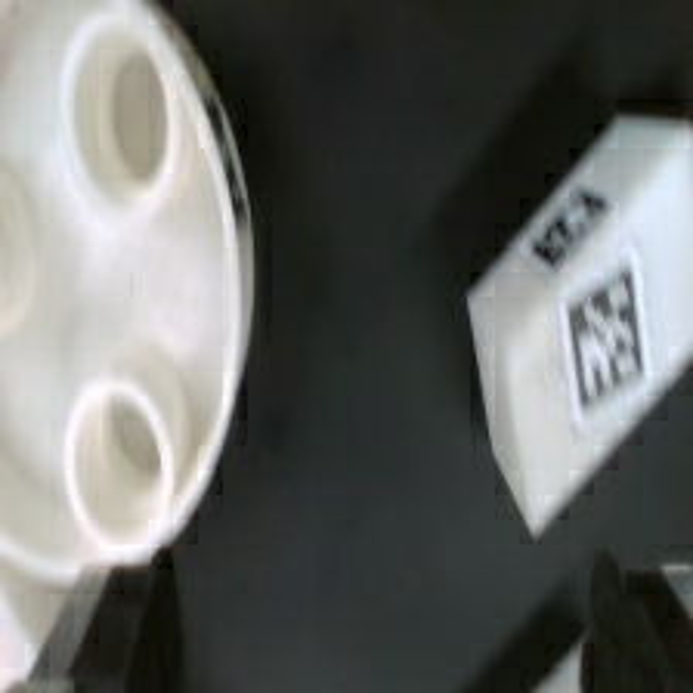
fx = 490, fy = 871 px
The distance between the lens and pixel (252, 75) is 16.3 centimetres.
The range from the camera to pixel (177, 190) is 15.7 centimetres.
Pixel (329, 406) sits 18.1 centimetres from the camera.
